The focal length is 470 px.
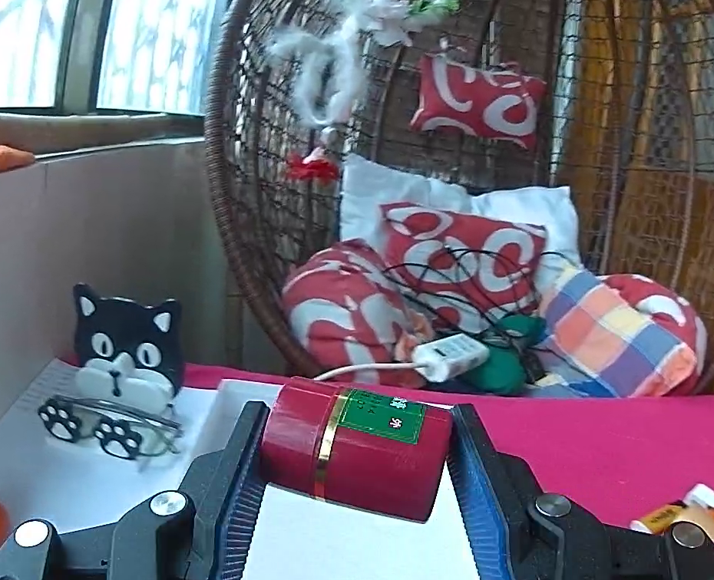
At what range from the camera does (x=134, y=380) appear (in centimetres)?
39.8

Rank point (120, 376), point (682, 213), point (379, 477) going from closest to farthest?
point (379, 477)
point (120, 376)
point (682, 213)

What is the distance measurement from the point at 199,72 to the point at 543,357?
1.379 metres

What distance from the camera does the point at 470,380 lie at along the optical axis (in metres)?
0.648

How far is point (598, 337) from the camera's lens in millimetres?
722

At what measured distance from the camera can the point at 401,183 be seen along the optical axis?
1037 mm

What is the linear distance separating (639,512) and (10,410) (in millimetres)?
631

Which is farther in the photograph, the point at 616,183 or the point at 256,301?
the point at 616,183

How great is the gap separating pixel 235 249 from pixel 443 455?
46.5 centimetres

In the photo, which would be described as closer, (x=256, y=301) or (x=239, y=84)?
(x=256, y=301)

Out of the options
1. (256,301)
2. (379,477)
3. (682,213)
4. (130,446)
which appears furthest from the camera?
(682,213)

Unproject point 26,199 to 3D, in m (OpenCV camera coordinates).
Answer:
(-0.319, -0.090, 0.370)

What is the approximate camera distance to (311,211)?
913mm

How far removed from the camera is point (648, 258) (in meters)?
0.885

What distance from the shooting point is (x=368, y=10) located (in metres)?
0.618

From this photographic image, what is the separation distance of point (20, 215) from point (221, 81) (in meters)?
0.273

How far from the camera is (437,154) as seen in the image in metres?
1.116

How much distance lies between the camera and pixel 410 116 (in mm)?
1065

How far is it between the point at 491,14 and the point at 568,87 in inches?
12.63

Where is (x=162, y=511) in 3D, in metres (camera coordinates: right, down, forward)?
(-0.034, 0.039, 0.072)

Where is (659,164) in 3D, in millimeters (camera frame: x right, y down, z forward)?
(707, -299, 917)

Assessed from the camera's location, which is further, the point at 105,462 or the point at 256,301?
the point at 256,301

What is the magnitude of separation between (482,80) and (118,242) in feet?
2.729
